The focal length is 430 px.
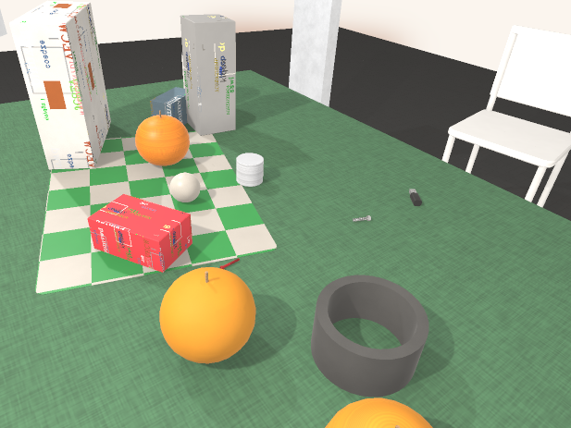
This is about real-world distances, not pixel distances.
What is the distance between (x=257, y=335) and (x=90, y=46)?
52.4 cm

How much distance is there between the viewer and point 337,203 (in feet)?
1.965

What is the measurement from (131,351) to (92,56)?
49.2 centimetres

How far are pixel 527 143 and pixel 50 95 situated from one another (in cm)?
180.4

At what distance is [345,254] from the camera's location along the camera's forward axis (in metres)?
0.505

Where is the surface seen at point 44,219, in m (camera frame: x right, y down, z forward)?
(-0.296, 0.007, 0.525)

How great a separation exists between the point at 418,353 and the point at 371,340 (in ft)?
0.209

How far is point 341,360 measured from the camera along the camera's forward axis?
1.115 feet

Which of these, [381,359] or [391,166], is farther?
[391,166]

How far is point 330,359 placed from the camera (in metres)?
0.349

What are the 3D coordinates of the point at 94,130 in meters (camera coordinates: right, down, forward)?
(-0.291, -0.127, 0.651)

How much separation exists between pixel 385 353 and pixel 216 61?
0.553 m

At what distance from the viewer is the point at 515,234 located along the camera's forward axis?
563 mm

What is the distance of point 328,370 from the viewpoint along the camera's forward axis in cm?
35.7

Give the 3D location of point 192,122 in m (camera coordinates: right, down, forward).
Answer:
(-0.171, -0.167, 0.780)

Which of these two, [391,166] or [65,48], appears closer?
[65,48]

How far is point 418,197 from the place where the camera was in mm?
608

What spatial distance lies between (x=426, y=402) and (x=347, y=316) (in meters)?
0.103

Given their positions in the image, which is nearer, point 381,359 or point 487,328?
point 381,359

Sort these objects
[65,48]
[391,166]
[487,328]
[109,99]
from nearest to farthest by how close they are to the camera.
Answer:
[487,328] → [65,48] → [391,166] → [109,99]

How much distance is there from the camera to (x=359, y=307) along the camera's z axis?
0.415 meters

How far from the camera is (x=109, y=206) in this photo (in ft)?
1.579

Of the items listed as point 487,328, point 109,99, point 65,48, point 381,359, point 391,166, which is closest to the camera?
point 381,359
